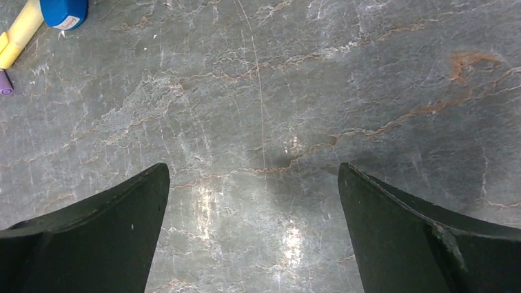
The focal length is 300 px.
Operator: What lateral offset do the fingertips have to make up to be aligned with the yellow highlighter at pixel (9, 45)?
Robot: 26.2 centimetres left
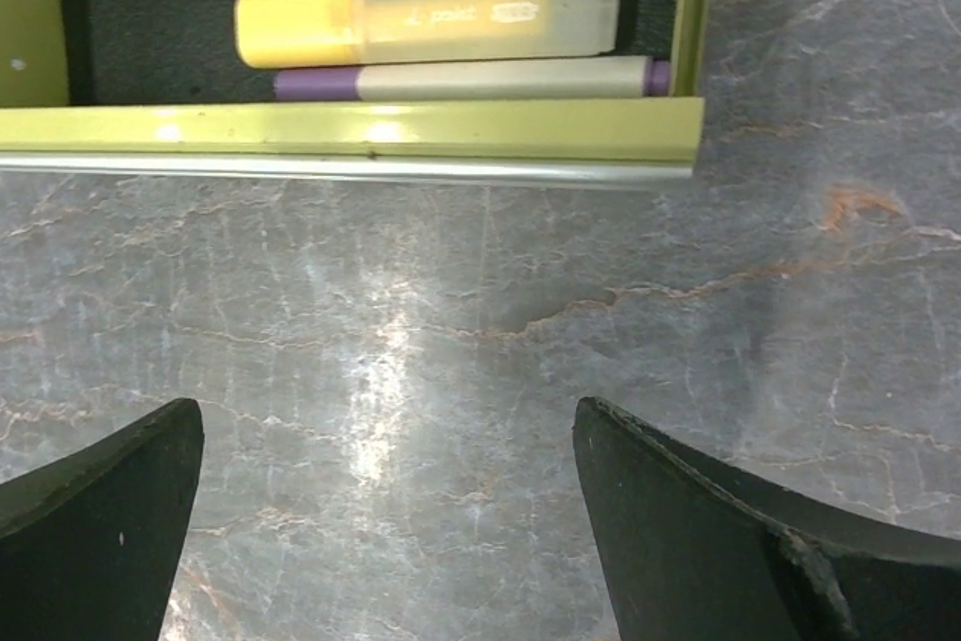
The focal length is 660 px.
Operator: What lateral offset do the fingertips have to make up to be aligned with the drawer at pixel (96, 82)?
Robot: 11.6 centimetres left
